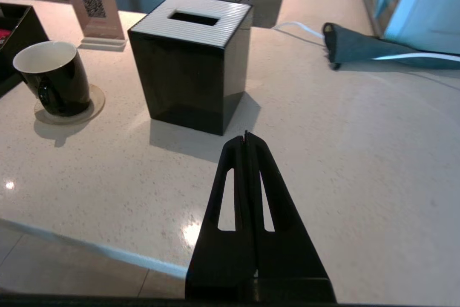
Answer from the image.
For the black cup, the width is 8 cm.
